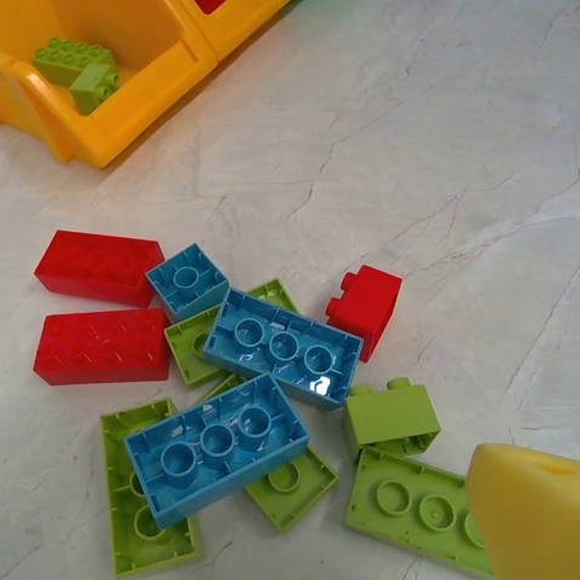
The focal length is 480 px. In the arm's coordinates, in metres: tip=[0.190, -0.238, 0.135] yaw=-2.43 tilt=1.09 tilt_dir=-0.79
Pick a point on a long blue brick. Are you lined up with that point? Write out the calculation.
Long blue brick: at (210, 450)
Spot straight below the gripper: (269, 552)
Offset right in the image ≈ -0.019 m
Offset up in the image ≈ 0.032 m
Image right, in the arm's axes = (cos(yaw), sin(yaw)) = (cos(-2.43), sin(-2.43)) = (-0.757, -0.653)
Image up, in the arm's axes = (-sin(yaw), cos(yaw)) = (0.653, -0.757)
Move = offset right * image right + offset up * image up = -0.019 * (-0.757, -0.653) + 0.032 * (0.653, -0.757) = (0.035, -0.012) m
Target = tip + move = (0.190, -0.238) + (0.035, -0.012) = (0.225, -0.250) m
Distance to move = sqrt(0.035^2 + (-0.012)^2) = 0.037 m
Lined up (within 0.02 m)? 0.037 >= 0.02, so no
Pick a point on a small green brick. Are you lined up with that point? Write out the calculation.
Small green brick: at (288, 492)
Spot straight below the gripper: (269, 552)
Offset right in the image ≈ 0.009 m
Offset up in the image ≈ 0.020 m
Image right, in the arm's axes = (cos(yaw), sin(yaw)) = (cos(-2.43), sin(-2.43)) = (-0.757, -0.653)
Image up, in the arm's axes = (-sin(yaw), cos(yaw)) = (0.653, -0.757)
Move = offset right * image right + offset up * image up = 0.009 * (-0.757, -0.653) + 0.020 * (0.653, -0.757) = (0.006, -0.021) m
Target = tip + move = (0.190, -0.238) + (0.006, -0.021) = (0.196, -0.259) m
Distance to move = sqrt(0.006^2 + (-0.021)^2) = 0.022 m
Lined up (within 0.02 m)? 0.022 >= 0.02, so no
